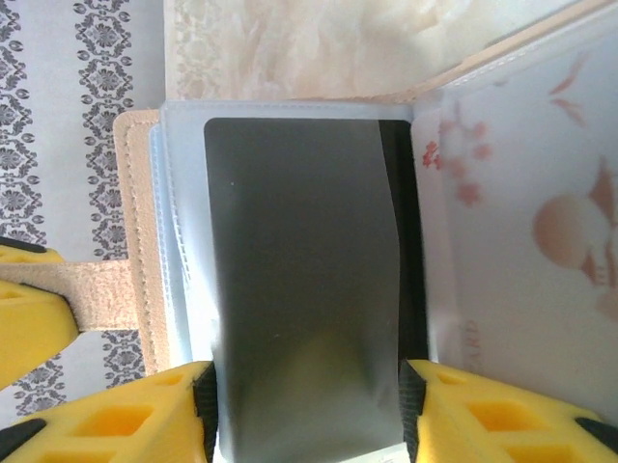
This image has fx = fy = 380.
### Between the spot at (394, 73) and the grey credit card near (299, 241), which is at greater depth? Return JSON.
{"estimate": "spot at (394, 73)"}

### Between the spot at (268, 356) and the spot at (60, 14), which is at greater depth? Return JSON.
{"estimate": "spot at (60, 14)"}

### Between the spot at (519, 260) and the spot at (344, 29), which is at greater depth? Return JSON.
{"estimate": "spot at (344, 29)"}

### The spot at (323, 421) and the grey credit card near (299, 241): distance? Answer in inches. Return JSON.
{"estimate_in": 1.7}

### I'd like the distance from the camera to the spot at (323, 421). Answer in inches. Return JSON.
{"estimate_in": 3.5}

### What's the depth of the spot at (422, 238) in this frame? Answer in inches. Return JSON.
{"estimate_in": 4.1}

